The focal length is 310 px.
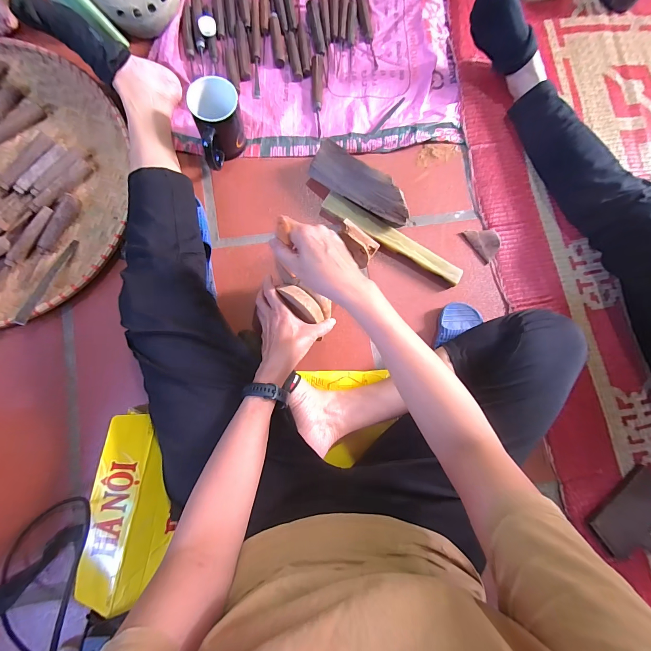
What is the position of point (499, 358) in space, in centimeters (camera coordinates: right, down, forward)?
(24.4, 4.6, 44.3)

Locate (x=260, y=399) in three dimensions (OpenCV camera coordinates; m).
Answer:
(-0.083, 0.094, 0.398)

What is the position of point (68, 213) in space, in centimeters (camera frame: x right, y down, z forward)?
(-44.1, -19.2, 52.9)

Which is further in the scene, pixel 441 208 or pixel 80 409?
pixel 441 208

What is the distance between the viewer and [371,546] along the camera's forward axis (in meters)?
0.33

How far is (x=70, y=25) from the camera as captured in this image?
0.47 meters

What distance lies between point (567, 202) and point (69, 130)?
0.94 meters

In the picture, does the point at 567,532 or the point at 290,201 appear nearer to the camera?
the point at 567,532

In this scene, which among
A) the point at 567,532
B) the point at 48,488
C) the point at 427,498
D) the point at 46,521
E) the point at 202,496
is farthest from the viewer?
the point at 48,488

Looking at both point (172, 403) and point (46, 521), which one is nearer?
point (172, 403)

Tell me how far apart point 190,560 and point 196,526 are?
1.20 inches

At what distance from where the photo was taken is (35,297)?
1.624 feet

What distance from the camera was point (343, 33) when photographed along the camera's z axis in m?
0.64

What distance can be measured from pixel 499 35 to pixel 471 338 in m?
0.56

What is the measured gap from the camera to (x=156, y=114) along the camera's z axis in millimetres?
532

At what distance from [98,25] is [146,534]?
0.86m

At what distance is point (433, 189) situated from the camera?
2.035ft

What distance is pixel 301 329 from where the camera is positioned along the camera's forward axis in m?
0.46

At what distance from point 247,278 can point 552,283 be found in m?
0.58

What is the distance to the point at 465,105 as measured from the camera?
2.080 feet

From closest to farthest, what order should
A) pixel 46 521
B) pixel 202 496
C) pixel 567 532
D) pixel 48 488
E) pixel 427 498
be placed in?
pixel 567 532, pixel 202 496, pixel 427 498, pixel 46 521, pixel 48 488

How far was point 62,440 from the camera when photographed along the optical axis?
527 millimetres

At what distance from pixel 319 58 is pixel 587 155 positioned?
0.53 metres
